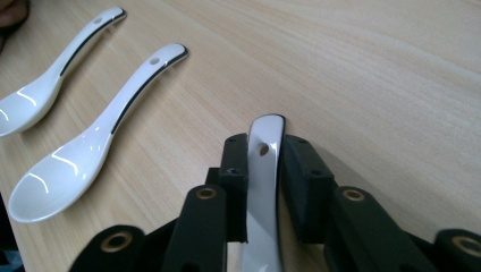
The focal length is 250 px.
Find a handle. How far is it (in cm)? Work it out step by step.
Position in the image: (174, 51)
Edges: (101, 127), (178, 44)
Size in pixels = √((178 − 101)² + (127 − 44)²) = 113 px
True size ≈ 6.9 cm
Depth = focal length × true size ÷ size in pixels = 250 × 6.9 ÷ 113 = 15.3 cm
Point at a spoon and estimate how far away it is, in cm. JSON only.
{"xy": [53, 184], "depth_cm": 14.0}
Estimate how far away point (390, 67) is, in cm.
10.9
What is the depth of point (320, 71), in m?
0.12
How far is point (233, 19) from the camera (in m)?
0.15
